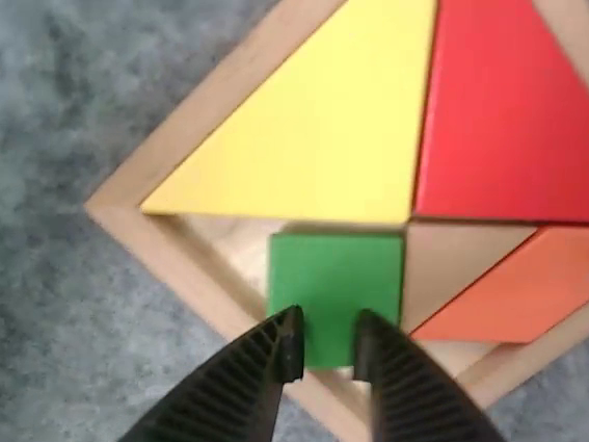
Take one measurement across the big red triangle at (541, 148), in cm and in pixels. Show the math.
True size ≈ 4.7 cm
Edge pixels: (538, 221), (547, 29)
Size in the image = √((547 − 538)² + (221 − 29)²) = 192 px
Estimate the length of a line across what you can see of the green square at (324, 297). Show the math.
True size ≈ 3.8 cm
Edge pixels: (267, 296), (401, 299)
Size in the image = √((401 − 267)² + (299 − 296)²) = 134 px
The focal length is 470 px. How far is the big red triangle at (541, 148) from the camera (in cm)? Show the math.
Depth = focal length × true size ÷ size in the image = 470 × 4.7 ÷ 192 = 11.5 cm
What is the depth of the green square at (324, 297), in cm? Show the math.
Depth = focal length × true size ÷ size in the image = 470 × 3.8 ÷ 134 = 13.3 cm
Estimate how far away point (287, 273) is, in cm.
13.1
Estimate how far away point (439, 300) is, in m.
0.135
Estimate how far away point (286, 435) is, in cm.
15.7
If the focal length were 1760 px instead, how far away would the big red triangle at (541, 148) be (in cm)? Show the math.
Depth = focal length × true size ÷ size in the image = 1760 × 4.7 ÷ 192 = 43.1 cm
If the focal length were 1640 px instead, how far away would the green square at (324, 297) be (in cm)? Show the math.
Depth = focal length × true size ÷ size in the image = 1640 × 3.8 ÷ 134 = 46.5 cm
